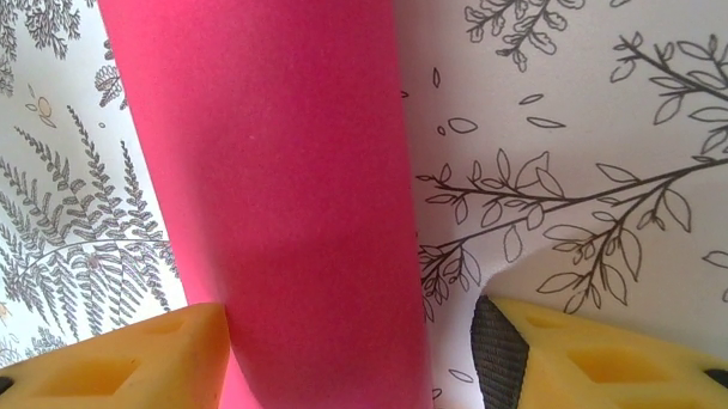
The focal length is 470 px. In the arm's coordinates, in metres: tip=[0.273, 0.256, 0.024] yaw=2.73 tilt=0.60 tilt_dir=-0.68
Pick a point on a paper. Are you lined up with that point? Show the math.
Paper: pixel (261, 96)
Where the gripper would land if it went straight down: (354, 321)
Offset right in the image: about -0.009 m
Offset up in the image: about 0.047 m
Image right, in the arm's axes = (cos(yaw), sin(yaw)) = (cos(2.73), sin(2.73)) = (-0.916, 0.400)
Image up, in the arm's axes = (-sin(yaw), cos(yaw)) = (-0.400, -0.916)
Move = offset right * image right + offset up * image up = -0.009 * (-0.916, 0.400) + 0.047 * (-0.400, -0.916) = (-0.011, -0.047) m
New position = tip + move = (0.273, 0.256) + (-0.011, -0.047) = (0.262, 0.209) m
Distance to move = sqrt((-0.011)^2 + (-0.047)^2) = 0.048 m
Lined up (within 0.02 m)? 0.048 >= 0.02, so no
